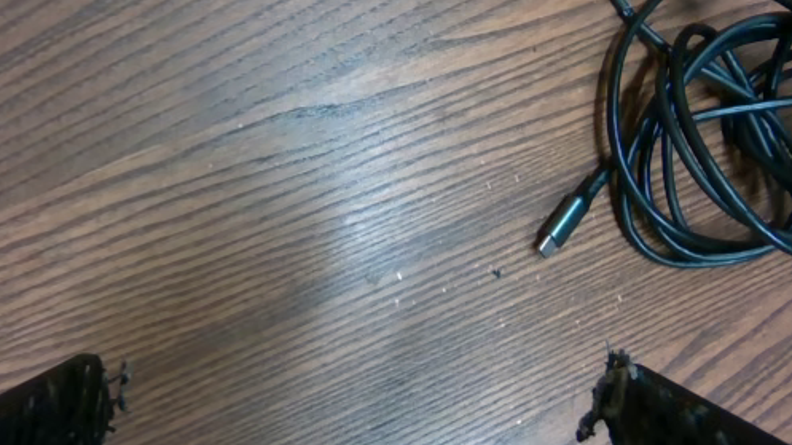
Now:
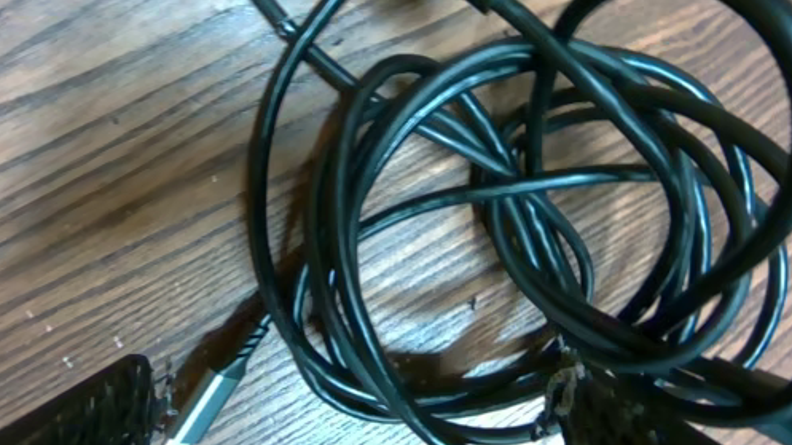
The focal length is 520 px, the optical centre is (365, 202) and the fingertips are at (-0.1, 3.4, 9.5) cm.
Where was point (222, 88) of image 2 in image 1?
[588, 41]
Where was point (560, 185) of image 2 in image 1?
[789, 104]
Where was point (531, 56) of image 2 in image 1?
[777, 25]
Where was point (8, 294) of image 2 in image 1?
[466, 137]
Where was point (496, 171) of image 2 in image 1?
[746, 96]
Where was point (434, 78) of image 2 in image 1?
[714, 39]
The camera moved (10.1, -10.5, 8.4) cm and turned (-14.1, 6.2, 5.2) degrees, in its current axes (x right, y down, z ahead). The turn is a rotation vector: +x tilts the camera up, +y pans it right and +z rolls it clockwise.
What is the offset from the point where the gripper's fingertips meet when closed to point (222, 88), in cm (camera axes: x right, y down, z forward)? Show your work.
In image 1: (588, 41)
Lens distortion: small
With the camera's turn undone = (588, 41) rotated by (14.1, -6.2, -5.2) degrees = (524, -123)
Parallax in x = 524 - 222 = 302 px
Pixels from centre = 524 - 365 = 159 px
Depth = (focal length * move right - pixels from centre * move ahead) / parallax = (520 * 10.1 - 159 * 8.4) / 302 = (5252 - 1335.6) / 302 = 3916.4 / 302 = 13.0 cm
Right of the camera = (x - centre x) * depth / focal length = (222 - 365) * 13.0 / 520 = -3.6 cm
Down from the camera = (y - centre y) * depth / focal length = (88 - 202) * 13.0 / 520 = -2.9 cm
From the fingertips = (right, down, depth) - fingertips = (-3.6, -2.9, 13.0) - (-0.1, 3.4, 9.5) = (-3.5, -6.3, 3.5) cm
Would closing now pinch that exact spot? no
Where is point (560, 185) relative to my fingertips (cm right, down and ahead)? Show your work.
In image 1: (789, 104)
Lens distortion: small
With the camera's turn undone = (789, 104) rotated by (14.1, -6.2, -5.2) degrees = (718, -61)
Parallax in y = -61 - 185 = -246 px
Pixels from centre = -61 - 202 = -263 px
Depth = (focal length * move down - pixels from centre * move ahead) / parallax = (520 * (-10.5) - (-263) * 8.4) / (-246) = (-5460 - (-2209.2)) / (-246) = -3250.8 / (-246) = 13.2 cm
Right of the camera = (x - centre x) * depth / focal length = (560 - 365) * 13.2 / 520 = 5.0 cm
Down from the camera = (y - centre y) * depth / focal length = (185 - 202) * 13.2 / 520 = -0.4 cm
From the fingertips = (right, down, depth) - fingertips = (5.0, -0.4, 13.2) - (-0.1, 3.4, 9.5) = (5.1, -3.8, 3.7) cm
Would closing now pinch that exact spot? no
